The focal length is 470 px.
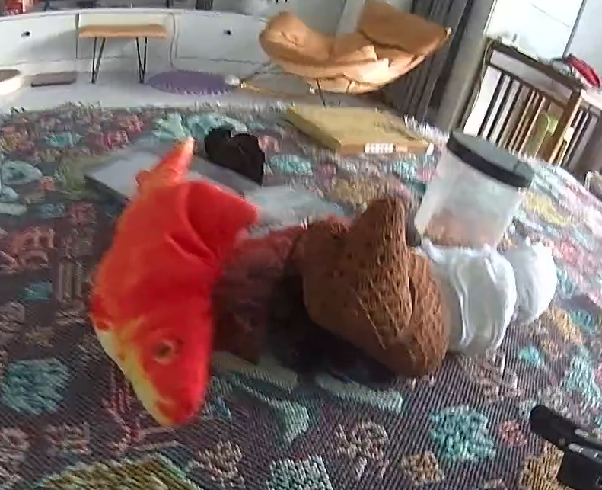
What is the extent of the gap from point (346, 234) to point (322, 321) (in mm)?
48

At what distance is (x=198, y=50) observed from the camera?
261.4 cm

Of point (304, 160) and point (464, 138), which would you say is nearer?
point (464, 138)

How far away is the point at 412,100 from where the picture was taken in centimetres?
276.7

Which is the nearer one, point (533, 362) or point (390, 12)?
point (533, 362)

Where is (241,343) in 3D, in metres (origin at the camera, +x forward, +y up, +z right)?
(0.274, -0.058, -0.035)

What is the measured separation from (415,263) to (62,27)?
8.982ft

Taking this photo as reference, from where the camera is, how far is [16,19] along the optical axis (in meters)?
2.107

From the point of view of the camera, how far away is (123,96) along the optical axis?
7.032 ft

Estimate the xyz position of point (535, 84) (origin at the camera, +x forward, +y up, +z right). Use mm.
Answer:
(2220, 926, 1249)

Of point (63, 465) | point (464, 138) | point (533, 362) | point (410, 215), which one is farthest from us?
point (410, 215)

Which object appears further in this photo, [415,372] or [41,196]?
[41,196]

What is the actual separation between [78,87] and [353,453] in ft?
8.176

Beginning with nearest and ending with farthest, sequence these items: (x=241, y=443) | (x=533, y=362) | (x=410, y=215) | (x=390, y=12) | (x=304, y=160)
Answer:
(x=241, y=443) < (x=533, y=362) < (x=410, y=215) < (x=304, y=160) < (x=390, y=12)

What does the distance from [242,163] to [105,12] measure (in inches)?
97.95

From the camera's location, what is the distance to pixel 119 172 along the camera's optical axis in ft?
1.341

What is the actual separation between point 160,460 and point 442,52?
9.296 feet

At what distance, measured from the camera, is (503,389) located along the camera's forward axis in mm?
312

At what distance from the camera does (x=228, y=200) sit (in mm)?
272

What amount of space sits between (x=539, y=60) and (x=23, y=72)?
110.65 inches

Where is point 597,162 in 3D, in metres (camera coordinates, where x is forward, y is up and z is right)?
(3.020, 0.749, 2.214)

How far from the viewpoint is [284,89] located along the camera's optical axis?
7.997 feet

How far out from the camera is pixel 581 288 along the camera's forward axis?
48.8 centimetres
